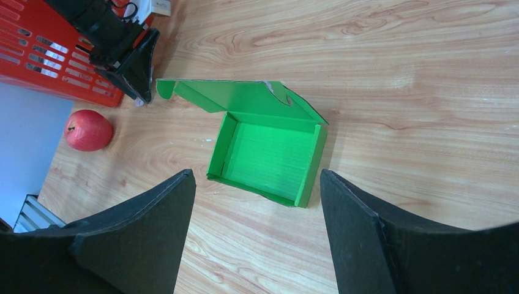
**Were the photo reflected across its horizontal midline, where would the red apple end up, left or right?**
left

**A vertical line starts at the photo's centre and slides sideways. To cross the red apple before reaching a side edge, which way should it slide, right or left?**
left

